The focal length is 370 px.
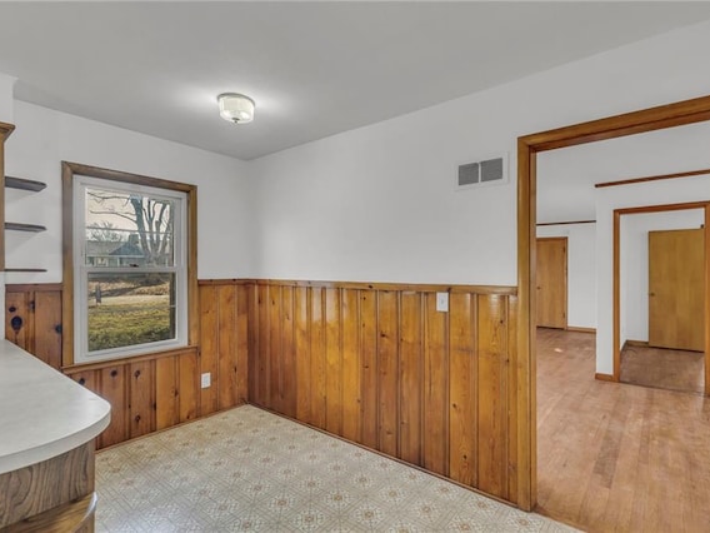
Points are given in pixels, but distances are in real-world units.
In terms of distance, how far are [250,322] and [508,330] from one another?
8.19ft

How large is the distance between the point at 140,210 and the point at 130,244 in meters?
0.29

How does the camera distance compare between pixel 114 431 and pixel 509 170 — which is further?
pixel 114 431

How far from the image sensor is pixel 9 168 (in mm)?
2429

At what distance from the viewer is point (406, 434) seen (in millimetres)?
2572

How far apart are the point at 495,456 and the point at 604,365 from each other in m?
3.16

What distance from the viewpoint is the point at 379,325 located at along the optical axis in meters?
2.73

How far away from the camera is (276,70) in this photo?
204 cm

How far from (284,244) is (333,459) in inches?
71.8

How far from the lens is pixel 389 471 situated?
2.47m

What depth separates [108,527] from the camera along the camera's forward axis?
196cm

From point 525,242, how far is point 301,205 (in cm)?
192

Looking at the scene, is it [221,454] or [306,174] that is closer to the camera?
[221,454]

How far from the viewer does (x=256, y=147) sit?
3346 mm

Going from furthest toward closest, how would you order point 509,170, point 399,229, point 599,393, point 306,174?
point 599,393, point 306,174, point 399,229, point 509,170

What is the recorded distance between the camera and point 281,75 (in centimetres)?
210

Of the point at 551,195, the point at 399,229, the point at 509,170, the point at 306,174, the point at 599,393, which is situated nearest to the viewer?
the point at 509,170

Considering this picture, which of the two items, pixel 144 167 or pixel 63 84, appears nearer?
pixel 63 84

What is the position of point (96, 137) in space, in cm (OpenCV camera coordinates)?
(-189, -95, 281)

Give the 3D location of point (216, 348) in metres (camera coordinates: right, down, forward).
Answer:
(-1.28, 0.76, 3.52)

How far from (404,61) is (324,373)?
231cm

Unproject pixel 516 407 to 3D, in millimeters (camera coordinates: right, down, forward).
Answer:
(923, 799, 2085)

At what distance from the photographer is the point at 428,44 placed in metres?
1.79
